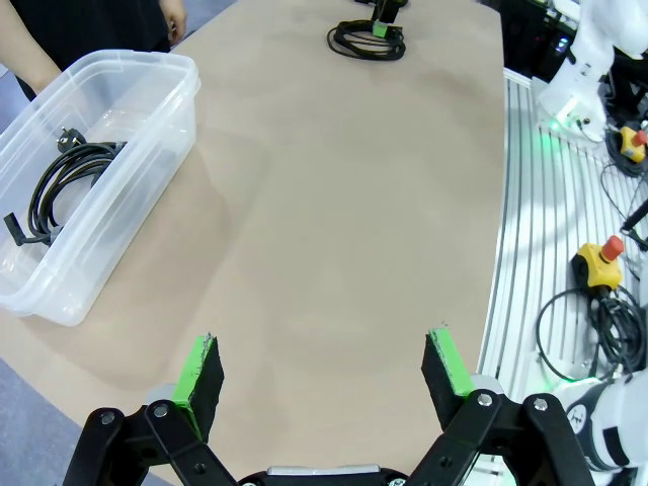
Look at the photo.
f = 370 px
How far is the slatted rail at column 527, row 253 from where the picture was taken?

58.6 cm from the camera.

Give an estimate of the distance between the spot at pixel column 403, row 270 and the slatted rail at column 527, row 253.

About 34.4 cm apart.

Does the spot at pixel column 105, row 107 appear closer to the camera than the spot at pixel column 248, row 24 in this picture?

Yes

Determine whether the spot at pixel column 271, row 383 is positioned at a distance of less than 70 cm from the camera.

Yes

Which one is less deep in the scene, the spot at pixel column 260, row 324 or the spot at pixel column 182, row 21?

The spot at pixel column 260, row 324 is nearer the lens.

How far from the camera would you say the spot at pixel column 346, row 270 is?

Close to 38.0 cm.

